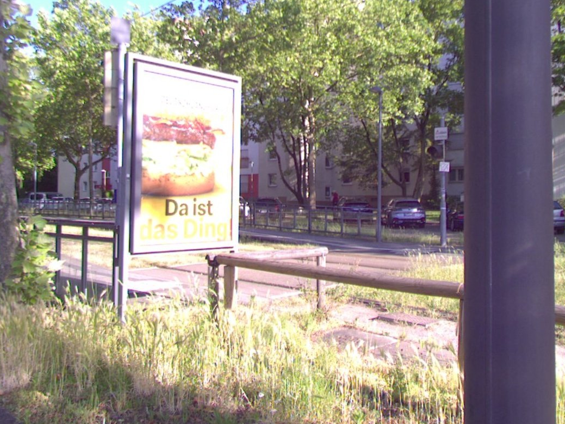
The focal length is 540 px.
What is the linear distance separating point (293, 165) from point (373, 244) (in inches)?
1409

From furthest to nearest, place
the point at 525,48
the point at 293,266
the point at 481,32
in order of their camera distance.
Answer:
the point at 293,266 > the point at 481,32 > the point at 525,48

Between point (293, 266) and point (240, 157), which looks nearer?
point (240, 157)

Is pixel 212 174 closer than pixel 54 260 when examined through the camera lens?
No

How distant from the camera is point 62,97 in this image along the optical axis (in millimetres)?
38373

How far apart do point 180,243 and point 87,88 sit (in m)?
28.5

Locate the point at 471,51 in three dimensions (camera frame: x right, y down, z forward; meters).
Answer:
(0.72, -0.59, 2.01)

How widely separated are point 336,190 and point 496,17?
5151 centimetres

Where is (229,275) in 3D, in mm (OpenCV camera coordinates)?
(-945, 1082, 9779)

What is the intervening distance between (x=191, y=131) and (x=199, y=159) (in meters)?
0.31

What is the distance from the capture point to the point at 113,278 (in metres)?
9.32

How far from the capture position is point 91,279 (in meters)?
9.12

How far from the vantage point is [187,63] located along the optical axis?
229 inches

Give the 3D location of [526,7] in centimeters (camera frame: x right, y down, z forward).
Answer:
(86, -70, 185)

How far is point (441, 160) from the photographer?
46125mm

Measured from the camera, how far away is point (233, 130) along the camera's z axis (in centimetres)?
623

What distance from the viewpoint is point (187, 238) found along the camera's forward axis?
230 inches

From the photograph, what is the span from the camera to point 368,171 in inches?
1717

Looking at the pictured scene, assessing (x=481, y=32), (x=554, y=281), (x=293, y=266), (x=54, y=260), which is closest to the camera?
(x=481, y=32)

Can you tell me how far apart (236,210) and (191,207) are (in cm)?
58

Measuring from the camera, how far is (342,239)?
1713 cm

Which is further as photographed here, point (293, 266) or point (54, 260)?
point (293, 266)

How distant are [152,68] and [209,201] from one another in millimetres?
1496
